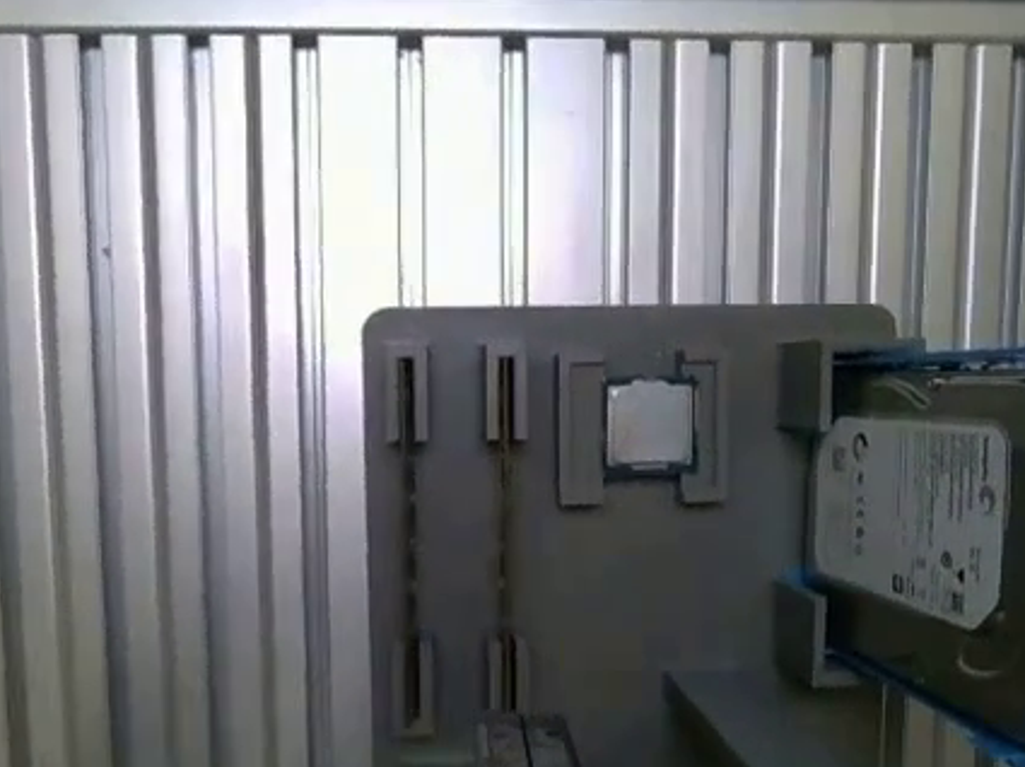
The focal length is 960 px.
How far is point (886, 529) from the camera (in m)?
0.31
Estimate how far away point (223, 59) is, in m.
0.35
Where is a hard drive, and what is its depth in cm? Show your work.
Location: (982, 575)
Edges: (973, 722), (988, 368)
Size in the image = sqrt((988 - 973)**2 + (722 - 368)**2) = 354 px
Actual size ~ 10.0 cm
Distance from the camera = focal length * actual size / size in the image = 960 * 10.0 / 354 = 27.1 cm
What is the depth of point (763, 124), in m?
0.36
